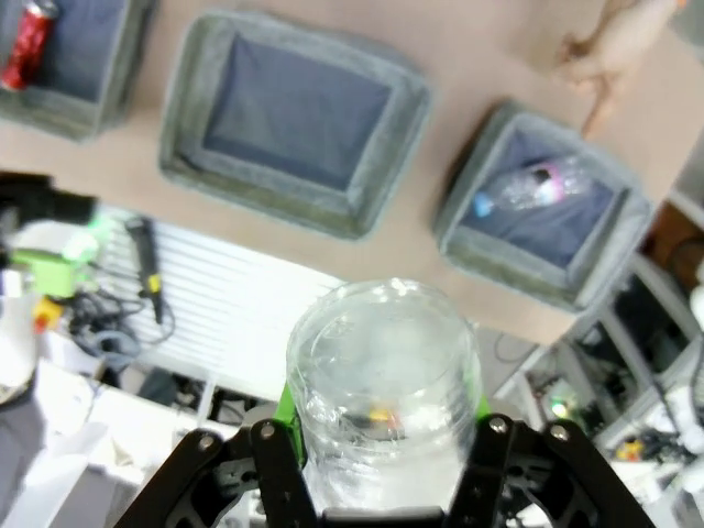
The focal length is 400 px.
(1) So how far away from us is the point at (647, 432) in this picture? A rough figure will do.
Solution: around 1.19 m
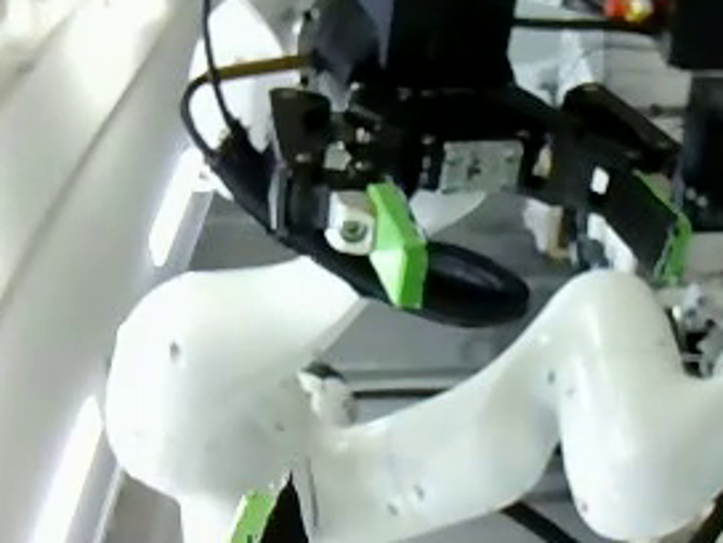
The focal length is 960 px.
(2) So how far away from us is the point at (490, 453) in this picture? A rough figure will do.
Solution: around 0.75 m
